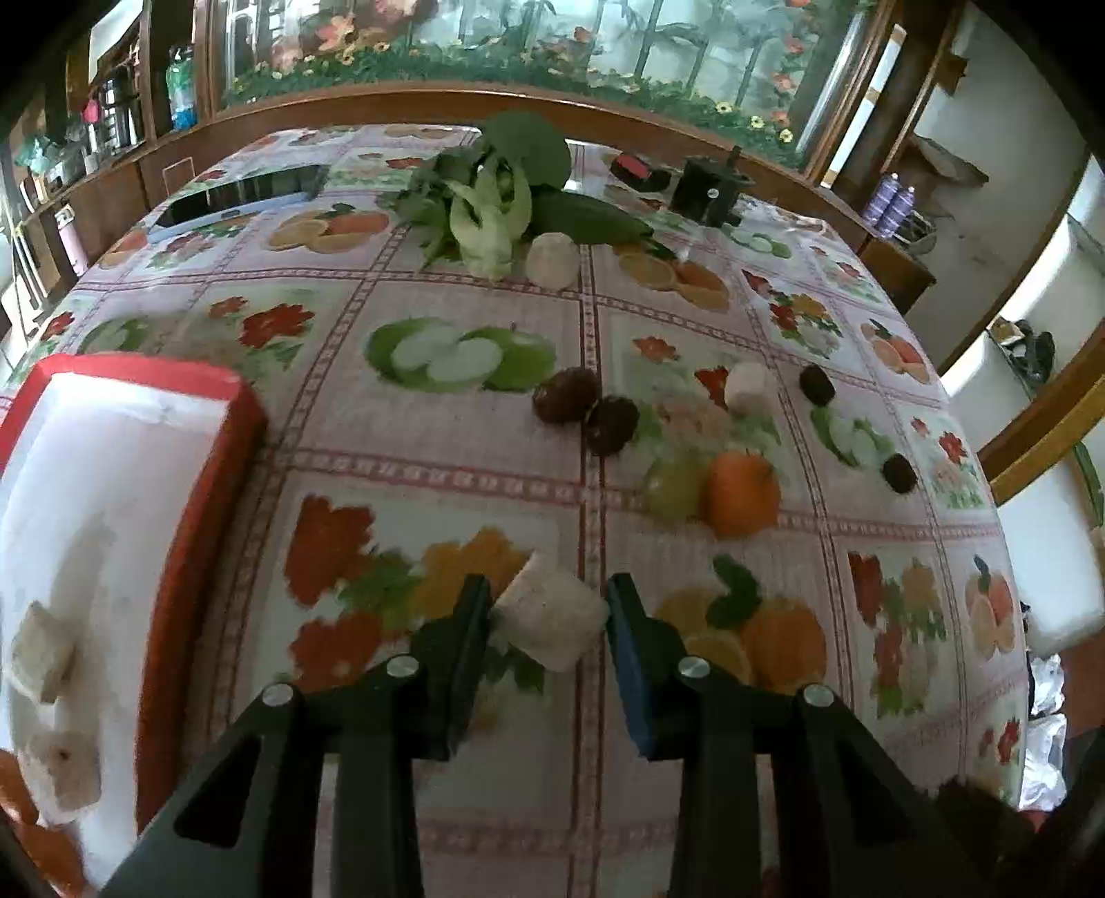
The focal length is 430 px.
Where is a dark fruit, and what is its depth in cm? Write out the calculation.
Pixel: (565, 397)
Endpoints: (533, 401), (600, 390)
Span in the image = √((600 − 533)² + (401 − 390)²) = 68 px
Real span ≈ 2.7 cm
Distance = focal length × real span / span in the image = 430 × 2.7 / 68 = 17.1 cm
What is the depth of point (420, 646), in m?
0.087
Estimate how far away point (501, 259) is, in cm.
19.5
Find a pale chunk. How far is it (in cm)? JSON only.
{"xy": [546, 612], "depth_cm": 10.6}
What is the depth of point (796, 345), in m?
0.253
